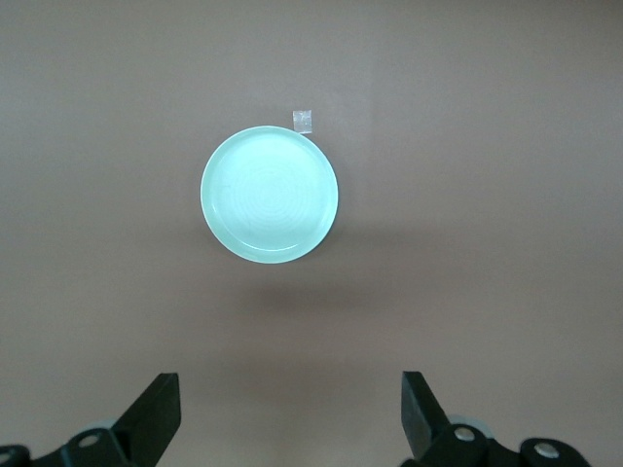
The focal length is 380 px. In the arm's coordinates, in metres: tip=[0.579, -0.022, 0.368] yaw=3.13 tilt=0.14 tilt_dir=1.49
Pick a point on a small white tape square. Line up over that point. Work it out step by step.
Small white tape square: at (303, 120)
Spot straight below the gripper: (309, 221)
Error right in the picture ≈ -0.007 m
Error up in the picture ≈ 0.137 m
Picture right, in the arm's axes = (cos(yaw), sin(yaw)) = (cos(3.13), sin(3.13)) = (-1.000, 0.012)
Picture up, in the arm's axes = (-sin(yaw), cos(yaw)) = (-0.012, -1.000)
Move = error right × picture right + error up × picture up = -0.007 × (-1.000, 0.012) + 0.137 × (-0.012, -1.000) = (0.005, -0.137) m
Target = tip + move = (0.579, -0.022) + (0.005, -0.137) = (0.584, -0.159) m
Length of the move = √(0.005² + (-0.137)²) = 0.137 m
Lined up to begin with (within 0.02 m)? 0.137 ≥ 0.02, so no
